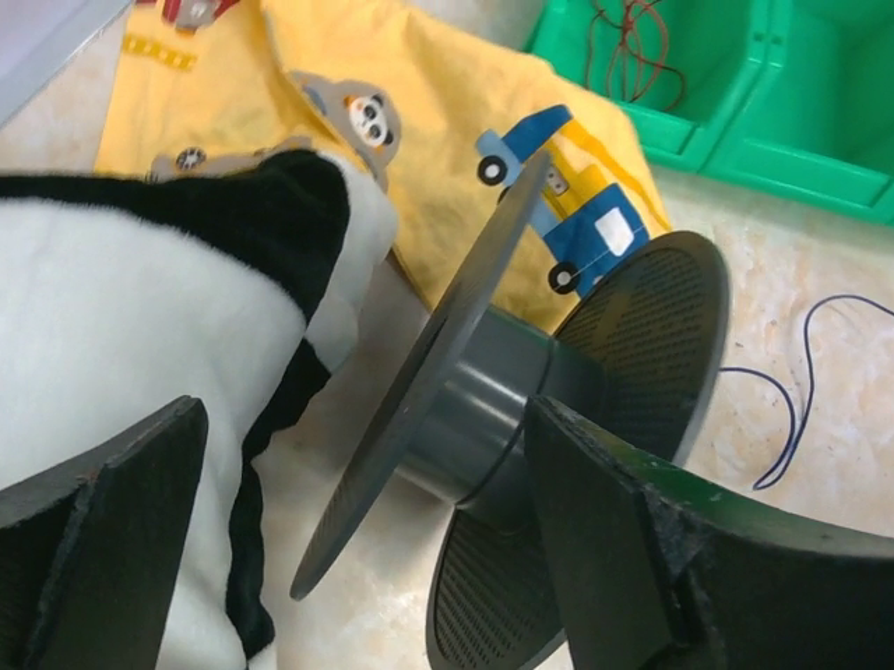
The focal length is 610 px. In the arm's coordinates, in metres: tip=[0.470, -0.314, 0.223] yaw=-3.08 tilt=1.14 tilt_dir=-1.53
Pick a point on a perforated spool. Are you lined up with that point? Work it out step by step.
Perforated spool: at (644, 327)
Spot straight below the gripper: (348, 462)
Gap right in the picture: about 0.102 m
Gap up in the picture: about 0.039 m
Picture right, in the arm's axes = (cos(yaw), sin(yaw)) = (cos(-3.08), sin(-3.08)) = (-0.998, -0.062)
Picture up, in the arm's axes = (-sin(yaw), cos(yaw)) = (0.062, -0.998)
Move = gap right * picture right + gap up * picture up = 0.102 * (-0.998, -0.062) + 0.039 * (0.062, -0.998) = (-0.099, -0.045) m
Goal = tip + move = (0.470, -0.314) + (-0.099, -0.045) = (0.371, -0.359) m
Distance to move = sqrt((-0.099)^2 + (-0.045)^2) = 0.109 m
Lined up (within 0.02 m)? 0.109 >= 0.02, so no
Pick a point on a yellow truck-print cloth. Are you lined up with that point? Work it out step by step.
Yellow truck-print cloth: at (253, 77)
Spot straight below the gripper: (348, 462)
Gap right in the picture: about -0.062 m
Gap up in the picture: about 0.228 m
Picture right, in the arm's axes = (cos(yaw), sin(yaw)) = (cos(-3.08), sin(-3.08)) = (-0.998, -0.062)
Picture up, in the arm's axes = (-sin(yaw), cos(yaw)) = (0.062, -0.998)
Move = gap right * picture right + gap up * picture up = -0.062 * (-0.998, -0.062) + 0.228 * (0.062, -0.998) = (0.076, -0.224) m
Goal = tip + move = (0.470, -0.314) + (0.076, -0.224) = (0.546, -0.538) m
Distance to move = sqrt(0.076^2 + (-0.224)^2) = 0.237 m
Lined up (within 0.02 m)? 0.237 >= 0.02, so no
